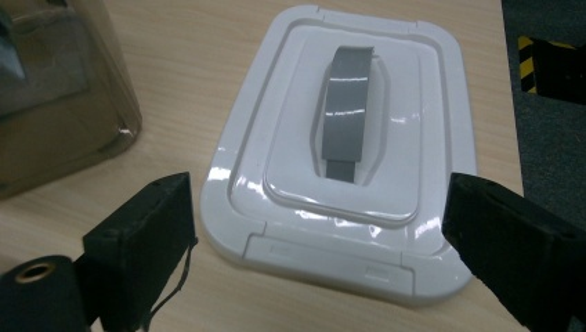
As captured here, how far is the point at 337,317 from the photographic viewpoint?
160mm

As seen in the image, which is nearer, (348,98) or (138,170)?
(348,98)

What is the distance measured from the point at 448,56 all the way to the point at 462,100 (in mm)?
51

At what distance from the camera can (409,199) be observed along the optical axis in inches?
7.51

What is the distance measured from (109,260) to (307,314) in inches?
4.97

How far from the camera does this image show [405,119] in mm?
229

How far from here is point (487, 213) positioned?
2.97 inches

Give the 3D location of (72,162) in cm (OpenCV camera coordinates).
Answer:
(-15.0, -0.2, 20.3)

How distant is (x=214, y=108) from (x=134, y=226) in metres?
0.181

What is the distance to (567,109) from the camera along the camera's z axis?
108.8cm

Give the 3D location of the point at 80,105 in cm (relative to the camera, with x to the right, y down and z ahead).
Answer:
(-13.6, -3.8, 19.1)

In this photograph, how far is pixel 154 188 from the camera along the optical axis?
3.13 inches

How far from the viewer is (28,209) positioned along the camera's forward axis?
0.189 meters

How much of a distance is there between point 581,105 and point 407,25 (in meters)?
1.264

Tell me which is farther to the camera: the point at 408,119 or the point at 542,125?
the point at 542,125

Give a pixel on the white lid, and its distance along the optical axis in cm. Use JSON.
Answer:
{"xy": [332, 159], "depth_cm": 18.6}

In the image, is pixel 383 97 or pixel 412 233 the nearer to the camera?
pixel 412 233

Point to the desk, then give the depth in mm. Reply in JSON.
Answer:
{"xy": [208, 62], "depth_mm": 259}

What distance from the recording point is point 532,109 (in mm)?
1085
